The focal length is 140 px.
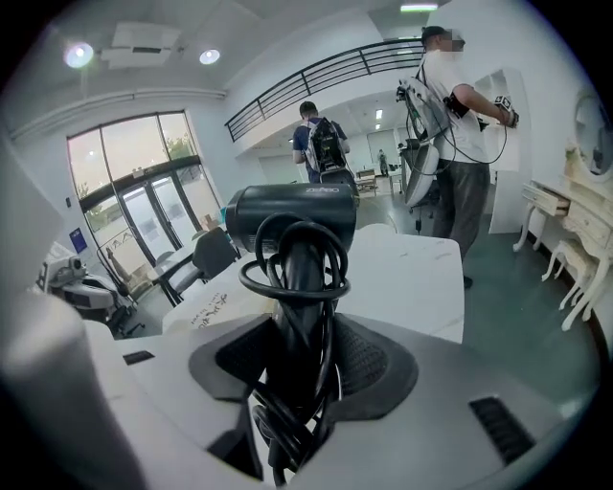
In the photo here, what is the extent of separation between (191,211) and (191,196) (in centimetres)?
47.3

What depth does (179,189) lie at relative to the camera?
10.537 feet

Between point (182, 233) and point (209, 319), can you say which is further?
point (182, 233)

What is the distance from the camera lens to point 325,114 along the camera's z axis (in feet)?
10.128

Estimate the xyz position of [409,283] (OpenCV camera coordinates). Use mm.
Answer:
(226, 89, 264)

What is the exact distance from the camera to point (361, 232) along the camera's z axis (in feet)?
1.651

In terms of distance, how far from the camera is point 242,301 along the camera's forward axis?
0.311 metres

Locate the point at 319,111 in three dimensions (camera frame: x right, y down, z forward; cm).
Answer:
(38.4, -324.4, 287.0)

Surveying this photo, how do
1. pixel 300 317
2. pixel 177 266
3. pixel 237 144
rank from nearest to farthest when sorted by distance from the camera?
pixel 300 317, pixel 177 266, pixel 237 144

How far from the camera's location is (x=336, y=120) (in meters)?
3.621

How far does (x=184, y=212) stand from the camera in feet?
11.218

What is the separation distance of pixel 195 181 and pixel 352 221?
17.111 ft

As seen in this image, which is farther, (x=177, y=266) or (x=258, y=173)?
(x=258, y=173)

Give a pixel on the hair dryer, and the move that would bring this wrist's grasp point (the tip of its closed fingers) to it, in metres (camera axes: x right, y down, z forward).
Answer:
(292, 219), offset (-0.002, -0.071, 0.010)

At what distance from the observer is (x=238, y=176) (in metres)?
4.661

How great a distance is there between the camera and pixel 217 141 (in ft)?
12.603

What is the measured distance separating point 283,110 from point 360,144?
3.710 m

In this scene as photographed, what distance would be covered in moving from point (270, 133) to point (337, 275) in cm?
488.3

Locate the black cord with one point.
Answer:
(288, 282)
